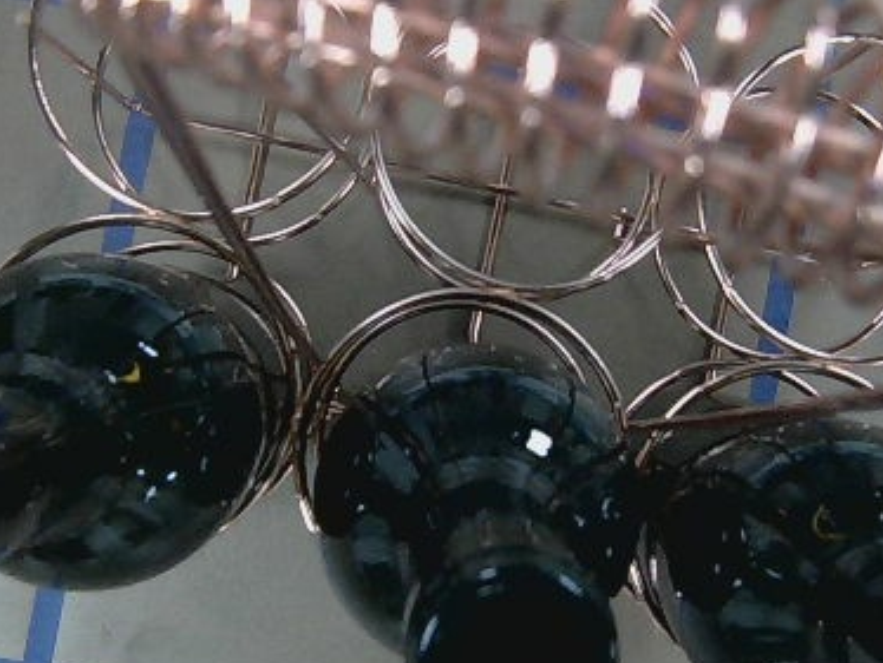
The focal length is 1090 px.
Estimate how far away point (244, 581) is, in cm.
38.6
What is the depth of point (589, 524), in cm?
22.0
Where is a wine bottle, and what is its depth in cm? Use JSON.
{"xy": [473, 480], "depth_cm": 20.5}
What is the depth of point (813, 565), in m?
0.221
